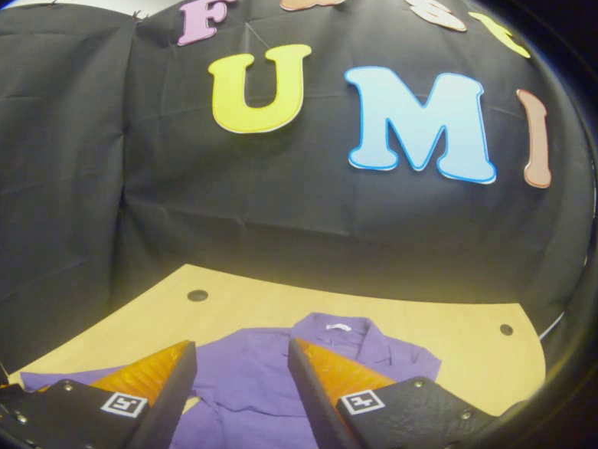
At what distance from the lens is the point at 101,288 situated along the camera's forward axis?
2.351 feet

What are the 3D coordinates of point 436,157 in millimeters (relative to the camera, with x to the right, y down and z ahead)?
(321, -168, 476)

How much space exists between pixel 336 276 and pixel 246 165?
1.330 ft

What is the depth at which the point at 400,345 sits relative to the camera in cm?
39.6

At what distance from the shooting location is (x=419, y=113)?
0.46 m

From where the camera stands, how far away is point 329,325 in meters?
0.47

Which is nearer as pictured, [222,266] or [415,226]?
[415,226]

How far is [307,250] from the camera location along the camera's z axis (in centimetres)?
62.9

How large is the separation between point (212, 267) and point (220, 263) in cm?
3.5

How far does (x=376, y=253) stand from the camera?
22.89 inches

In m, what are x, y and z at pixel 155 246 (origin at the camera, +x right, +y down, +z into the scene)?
(-0.512, 0.089, 0.767)

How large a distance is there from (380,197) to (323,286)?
0.986 feet

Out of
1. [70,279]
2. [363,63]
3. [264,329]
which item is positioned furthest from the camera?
[70,279]

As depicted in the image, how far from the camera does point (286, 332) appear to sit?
427mm

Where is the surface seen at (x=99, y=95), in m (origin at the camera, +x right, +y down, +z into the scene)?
(-0.695, -0.571, 0.558)

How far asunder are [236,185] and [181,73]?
0.49 m

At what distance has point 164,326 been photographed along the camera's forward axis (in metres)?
0.41

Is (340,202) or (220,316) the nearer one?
(220,316)

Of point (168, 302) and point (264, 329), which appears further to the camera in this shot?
point (168, 302)

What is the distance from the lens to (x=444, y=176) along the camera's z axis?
48.1cm

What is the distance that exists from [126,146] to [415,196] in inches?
37.68

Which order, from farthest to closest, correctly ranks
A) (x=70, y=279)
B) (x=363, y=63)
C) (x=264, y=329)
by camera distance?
(x=70, y=279) > (x=363, y=63) > (x=264, y=329)

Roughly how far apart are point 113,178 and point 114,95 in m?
0.39
